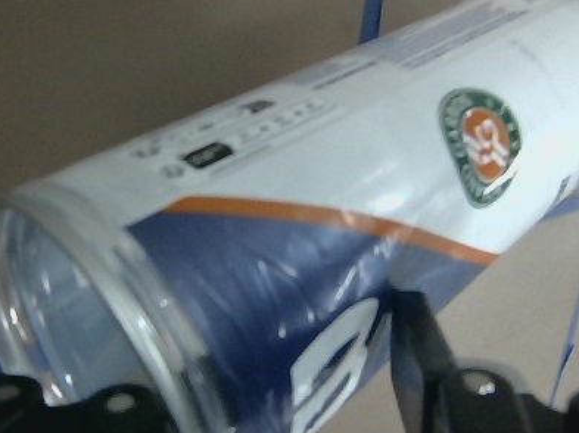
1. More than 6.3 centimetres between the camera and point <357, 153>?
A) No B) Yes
B
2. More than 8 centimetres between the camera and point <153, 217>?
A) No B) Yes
B
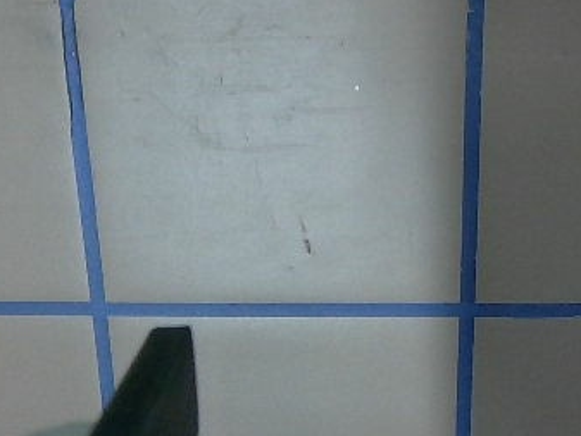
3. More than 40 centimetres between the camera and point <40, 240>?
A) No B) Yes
B
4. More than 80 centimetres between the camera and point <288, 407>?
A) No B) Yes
A
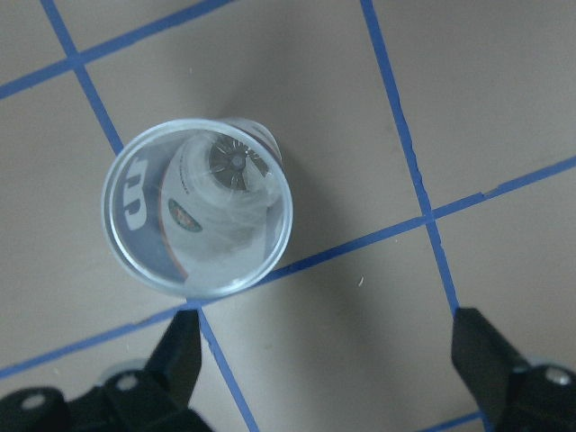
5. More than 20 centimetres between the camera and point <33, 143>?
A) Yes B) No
A
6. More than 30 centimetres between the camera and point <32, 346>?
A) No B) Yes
B
